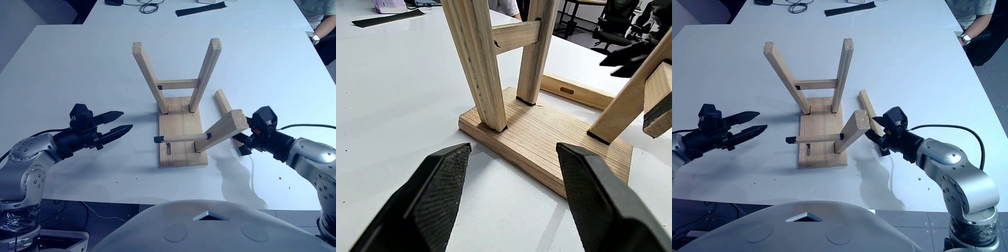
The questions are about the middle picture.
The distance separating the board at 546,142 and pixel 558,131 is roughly 3.9 centimetres.
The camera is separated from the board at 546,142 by 22.4 centimetres.
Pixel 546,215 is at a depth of 17.9 centimetres.
